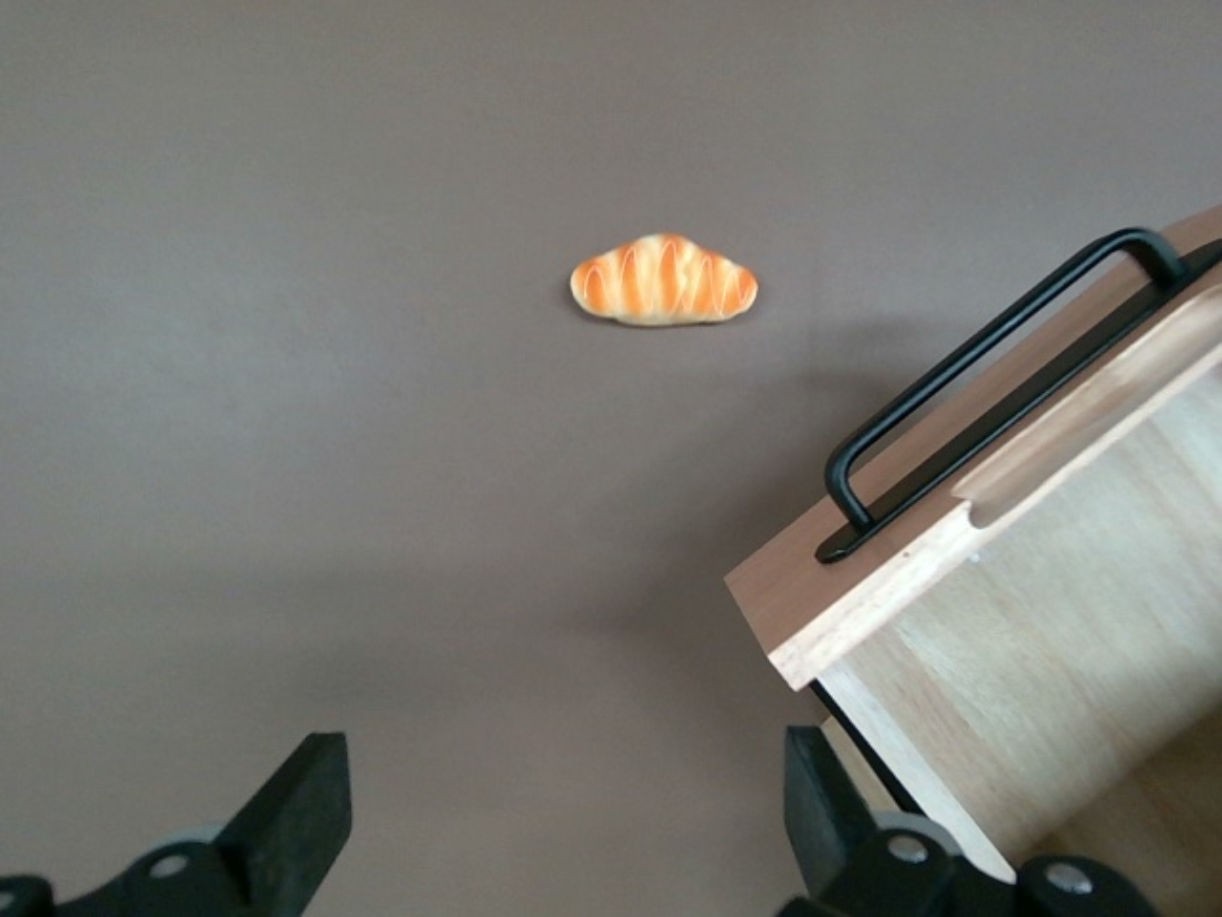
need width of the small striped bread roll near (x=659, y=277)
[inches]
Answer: Around 2.5 inches, I'd say.
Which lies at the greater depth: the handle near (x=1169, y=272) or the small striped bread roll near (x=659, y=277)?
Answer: The small striped bread roll, I'd say.
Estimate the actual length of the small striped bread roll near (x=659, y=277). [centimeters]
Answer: 12.8 centimeters end to end.
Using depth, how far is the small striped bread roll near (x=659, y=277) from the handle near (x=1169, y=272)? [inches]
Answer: roughly 11.8 inches
